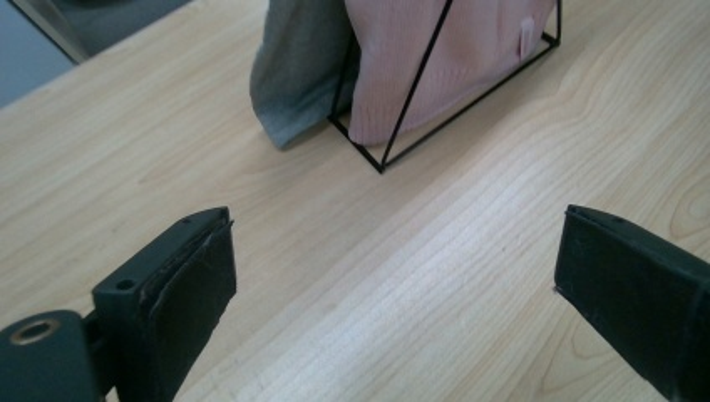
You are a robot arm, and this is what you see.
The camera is 23 centimeters above the table.
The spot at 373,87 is 7 centimeters above the table.
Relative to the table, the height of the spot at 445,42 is 7 centimeters.
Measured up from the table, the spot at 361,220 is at 0 centimeters.
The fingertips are 12 centimeters off the table.
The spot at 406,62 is 8 centimeters above the table.
